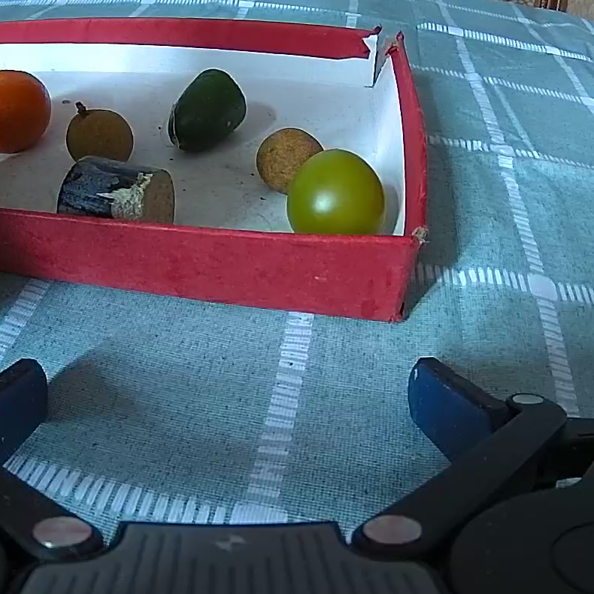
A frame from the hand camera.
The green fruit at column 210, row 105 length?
3.9 cm
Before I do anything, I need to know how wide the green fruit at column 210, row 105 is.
2.8 cm
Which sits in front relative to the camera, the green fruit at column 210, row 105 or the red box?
the red box
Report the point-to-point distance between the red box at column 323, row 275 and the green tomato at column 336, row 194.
3.2 cm
